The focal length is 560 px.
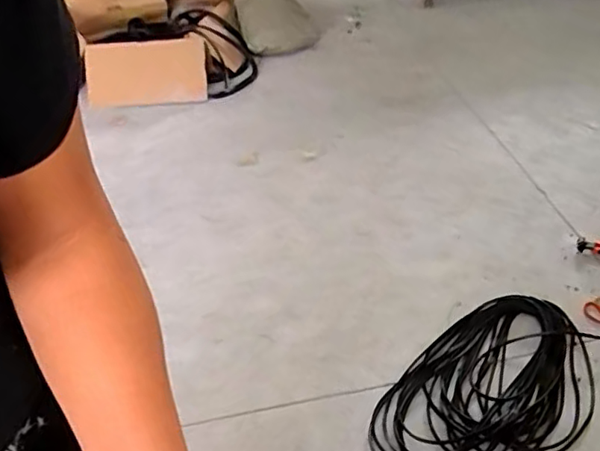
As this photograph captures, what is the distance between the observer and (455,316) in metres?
1.53

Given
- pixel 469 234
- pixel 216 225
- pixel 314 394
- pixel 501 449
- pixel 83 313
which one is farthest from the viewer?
pixel 216 225

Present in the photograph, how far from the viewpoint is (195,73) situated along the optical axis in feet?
9.03

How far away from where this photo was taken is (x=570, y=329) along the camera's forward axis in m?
1.39

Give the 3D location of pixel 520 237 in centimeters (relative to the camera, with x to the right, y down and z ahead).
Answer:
(70.8, 3.7, 174.7)

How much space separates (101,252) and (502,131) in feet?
6.80

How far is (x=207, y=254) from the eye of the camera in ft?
6.16

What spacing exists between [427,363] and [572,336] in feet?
1.25

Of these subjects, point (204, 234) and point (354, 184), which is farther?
point (354, 184)

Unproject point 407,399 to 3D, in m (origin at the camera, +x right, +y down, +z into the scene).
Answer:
(0.268, 0.433, 1.334)

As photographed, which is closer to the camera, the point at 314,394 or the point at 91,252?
the point at 91,252

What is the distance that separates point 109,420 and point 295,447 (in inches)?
40.11

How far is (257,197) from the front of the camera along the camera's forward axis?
2.18 metres

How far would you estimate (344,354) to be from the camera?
1502mm

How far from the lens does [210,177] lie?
7.426 feet

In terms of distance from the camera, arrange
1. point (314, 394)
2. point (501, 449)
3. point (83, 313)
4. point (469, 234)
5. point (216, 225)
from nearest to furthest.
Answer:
1. point (83, 313)
2. point (501, 449)
3. point (314, 394)
4. point (469, 234)
5. point (216, 225)

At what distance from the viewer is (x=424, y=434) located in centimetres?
124.7

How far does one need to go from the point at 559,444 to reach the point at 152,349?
3.704 ft

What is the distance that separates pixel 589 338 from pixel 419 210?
0.78 m

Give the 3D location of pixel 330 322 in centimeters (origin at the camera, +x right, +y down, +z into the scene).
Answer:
(9.4, 28.3, 161.0)

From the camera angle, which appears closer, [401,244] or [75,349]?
[75,349]

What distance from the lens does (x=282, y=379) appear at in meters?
1.44

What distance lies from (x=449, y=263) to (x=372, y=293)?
255mm
